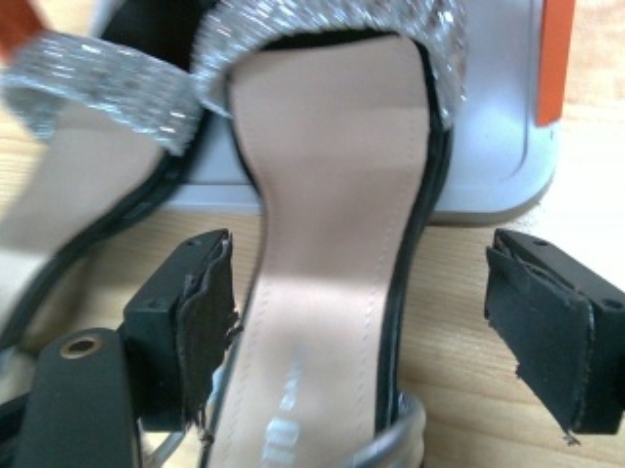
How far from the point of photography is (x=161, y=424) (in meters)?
0.071

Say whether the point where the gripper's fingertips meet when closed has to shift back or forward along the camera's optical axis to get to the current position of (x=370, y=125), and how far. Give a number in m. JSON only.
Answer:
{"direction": "forward", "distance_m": 0.031}

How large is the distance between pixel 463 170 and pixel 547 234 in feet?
0.114

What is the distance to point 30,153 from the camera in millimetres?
273

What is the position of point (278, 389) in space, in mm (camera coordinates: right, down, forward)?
(-9, 42, 114)

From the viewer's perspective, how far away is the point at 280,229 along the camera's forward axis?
0.461 feet

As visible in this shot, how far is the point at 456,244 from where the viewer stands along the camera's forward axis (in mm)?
150

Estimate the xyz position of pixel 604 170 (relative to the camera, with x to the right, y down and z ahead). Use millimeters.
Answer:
(95, -21, 135)

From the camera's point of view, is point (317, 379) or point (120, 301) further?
point (120, 301)

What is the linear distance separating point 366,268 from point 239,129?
0.263ft

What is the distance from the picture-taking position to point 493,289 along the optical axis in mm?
92

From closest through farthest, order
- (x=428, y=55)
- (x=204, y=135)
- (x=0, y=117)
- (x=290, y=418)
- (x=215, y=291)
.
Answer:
(x=215, y=291) < (x=290, y=418) < (x=428, y=55) < (x=204, y=135) < (x=0, y=117)

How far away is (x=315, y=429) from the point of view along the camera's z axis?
0.107 meters

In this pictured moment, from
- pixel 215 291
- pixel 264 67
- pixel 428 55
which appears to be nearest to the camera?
pixel 215 291

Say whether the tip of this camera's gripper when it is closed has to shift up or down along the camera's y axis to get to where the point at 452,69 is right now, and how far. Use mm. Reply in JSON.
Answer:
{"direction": "up", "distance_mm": 59}

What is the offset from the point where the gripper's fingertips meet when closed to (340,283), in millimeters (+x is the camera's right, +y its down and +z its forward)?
(-4, 8, 9)

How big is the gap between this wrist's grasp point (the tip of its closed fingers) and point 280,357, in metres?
0.035

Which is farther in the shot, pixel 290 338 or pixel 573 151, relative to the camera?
pixel 573 151

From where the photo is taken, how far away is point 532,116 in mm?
138

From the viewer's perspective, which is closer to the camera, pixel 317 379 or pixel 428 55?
pixel 317 379

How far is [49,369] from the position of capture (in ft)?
0.198

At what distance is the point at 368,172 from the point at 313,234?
0.089ft

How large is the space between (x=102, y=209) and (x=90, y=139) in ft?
0.124

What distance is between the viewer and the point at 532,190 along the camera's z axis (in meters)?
0.133

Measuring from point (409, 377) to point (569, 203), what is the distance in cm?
8.0

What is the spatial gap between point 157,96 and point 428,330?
0.141 m

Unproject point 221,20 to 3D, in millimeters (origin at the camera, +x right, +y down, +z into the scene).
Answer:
(-29, -69, 138)
